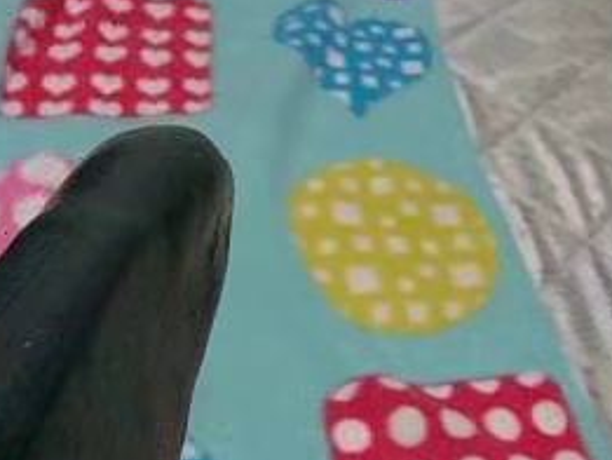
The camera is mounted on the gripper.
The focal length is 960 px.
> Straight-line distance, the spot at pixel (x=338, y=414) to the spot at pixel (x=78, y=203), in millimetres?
412 mm.
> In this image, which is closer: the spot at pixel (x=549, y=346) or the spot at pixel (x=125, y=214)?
The spot at pixel (x=125, y=214).
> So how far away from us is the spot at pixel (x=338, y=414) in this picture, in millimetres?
485 mm.
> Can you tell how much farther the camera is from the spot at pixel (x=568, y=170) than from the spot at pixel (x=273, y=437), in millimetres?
192 mm.
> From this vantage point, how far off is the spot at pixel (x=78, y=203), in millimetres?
85 mm.
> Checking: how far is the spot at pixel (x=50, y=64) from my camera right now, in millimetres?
637 mm.
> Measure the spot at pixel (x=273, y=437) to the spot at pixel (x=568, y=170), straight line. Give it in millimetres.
311 mm.
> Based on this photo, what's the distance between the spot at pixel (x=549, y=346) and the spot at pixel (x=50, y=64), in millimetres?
362 mm.
